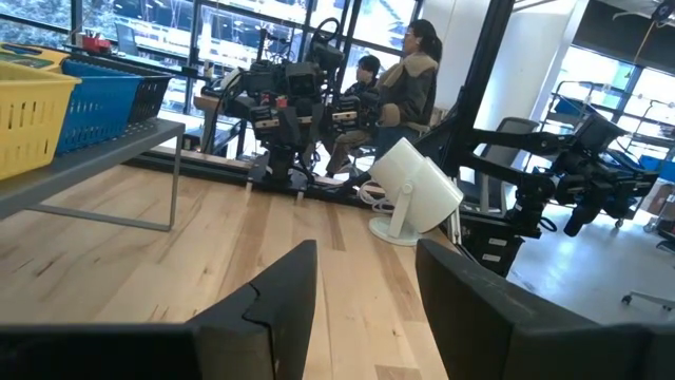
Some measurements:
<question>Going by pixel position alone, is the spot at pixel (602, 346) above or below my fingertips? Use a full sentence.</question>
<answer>The spot at pixel (602, 346) appears below the fingertips in the picture.</answer>
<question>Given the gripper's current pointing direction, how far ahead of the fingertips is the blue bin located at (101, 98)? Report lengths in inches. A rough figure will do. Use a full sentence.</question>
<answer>The fingertips would draw level with the blue bin located at (101, 98) after a forward move of 7 in.</answer>
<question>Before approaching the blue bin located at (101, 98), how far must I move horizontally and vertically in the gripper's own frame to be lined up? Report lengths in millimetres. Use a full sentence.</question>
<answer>The alignment correction needed for the blue bin located at (101, 98) in the gripper's own frame is 198 mm to the left and 34 mm up.</answer>
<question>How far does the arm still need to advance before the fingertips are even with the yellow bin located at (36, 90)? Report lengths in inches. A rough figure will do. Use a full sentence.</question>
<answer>Along the gripper's pointing direction, the yellow bin located at (36, 90) lies ahead of the fingertips by 4 in.</answer>
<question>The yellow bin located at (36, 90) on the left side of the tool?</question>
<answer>yep</answer>
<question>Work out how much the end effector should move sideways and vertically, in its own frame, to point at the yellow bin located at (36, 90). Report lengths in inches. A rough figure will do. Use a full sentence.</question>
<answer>To line the gripper up with the yellow bin located at (36, 90) in its own frame, it should move 7 in to the left and 2 in up.</answer>
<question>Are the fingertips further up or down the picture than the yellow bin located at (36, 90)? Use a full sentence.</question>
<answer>In the picture, the fingertips appear further down.</answer>
